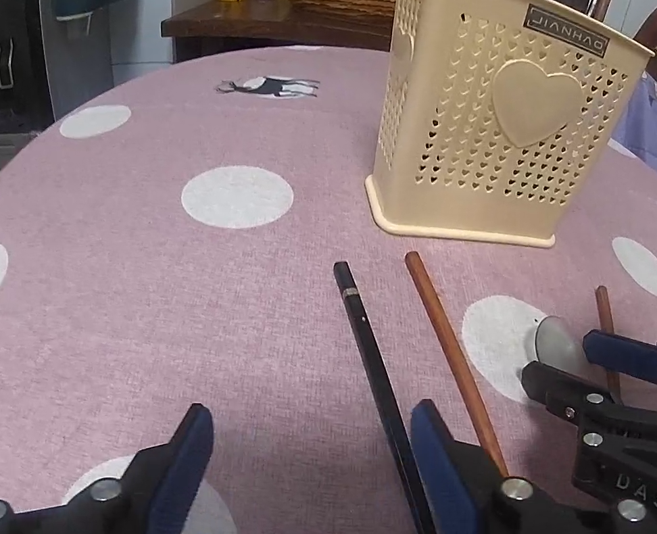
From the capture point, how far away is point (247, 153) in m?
0.299

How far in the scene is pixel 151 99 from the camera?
1.203ft

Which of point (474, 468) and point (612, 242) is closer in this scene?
point (474, 468)

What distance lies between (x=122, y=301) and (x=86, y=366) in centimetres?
4.0

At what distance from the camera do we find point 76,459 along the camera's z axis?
0.418 feet

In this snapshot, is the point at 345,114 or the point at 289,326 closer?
the point at 289,326

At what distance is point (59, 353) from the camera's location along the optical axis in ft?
0.524

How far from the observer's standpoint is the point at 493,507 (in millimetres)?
68

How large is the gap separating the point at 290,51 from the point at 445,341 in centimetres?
48.1

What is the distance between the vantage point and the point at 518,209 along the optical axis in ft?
0.792

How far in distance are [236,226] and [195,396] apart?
10.9 cm

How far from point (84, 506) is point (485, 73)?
0.219 metres

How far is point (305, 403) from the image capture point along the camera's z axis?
0.531 ft

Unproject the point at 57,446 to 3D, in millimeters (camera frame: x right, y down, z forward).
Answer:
(-109, 70, 129)

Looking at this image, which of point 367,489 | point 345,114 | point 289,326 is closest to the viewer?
point 367,489

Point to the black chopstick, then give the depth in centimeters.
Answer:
[372,356], 17.9 centimeters

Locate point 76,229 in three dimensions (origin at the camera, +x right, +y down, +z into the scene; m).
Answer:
(-0.154, -0.026, 0.221)

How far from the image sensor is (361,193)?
276 mm
